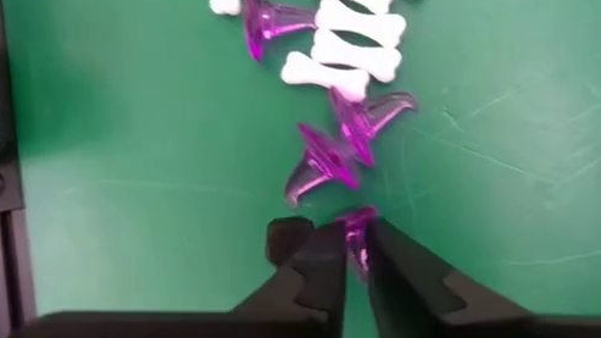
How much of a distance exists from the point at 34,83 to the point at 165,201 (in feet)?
0.215

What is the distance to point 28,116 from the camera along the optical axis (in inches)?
5.58

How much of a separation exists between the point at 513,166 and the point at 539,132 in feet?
0.036

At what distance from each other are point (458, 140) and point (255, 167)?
5.9 centimetres

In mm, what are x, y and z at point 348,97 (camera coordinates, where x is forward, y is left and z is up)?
(109, -13, 20)

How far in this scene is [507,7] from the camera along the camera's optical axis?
4.02 inches

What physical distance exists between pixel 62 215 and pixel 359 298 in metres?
0.102

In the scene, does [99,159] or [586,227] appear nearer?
[586,227]

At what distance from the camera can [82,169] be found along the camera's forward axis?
13.5 cm

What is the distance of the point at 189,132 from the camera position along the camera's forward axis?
12.5cm

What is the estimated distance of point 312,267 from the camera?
7.3cm

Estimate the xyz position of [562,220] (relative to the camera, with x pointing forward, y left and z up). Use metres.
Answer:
(0.099, -0.068, -0.013)

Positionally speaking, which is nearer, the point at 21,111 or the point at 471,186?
the point at 471,186

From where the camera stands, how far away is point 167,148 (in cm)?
12.7

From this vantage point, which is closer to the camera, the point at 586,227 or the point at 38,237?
the point at 586,227

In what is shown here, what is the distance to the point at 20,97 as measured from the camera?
5.62 inches

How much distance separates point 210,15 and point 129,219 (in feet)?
0.229

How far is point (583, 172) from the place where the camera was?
0.098 meters

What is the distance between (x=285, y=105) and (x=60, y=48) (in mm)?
84

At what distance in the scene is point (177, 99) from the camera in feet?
0.415

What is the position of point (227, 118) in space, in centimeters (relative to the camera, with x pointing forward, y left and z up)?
(12.2, 2.2, 1.5)
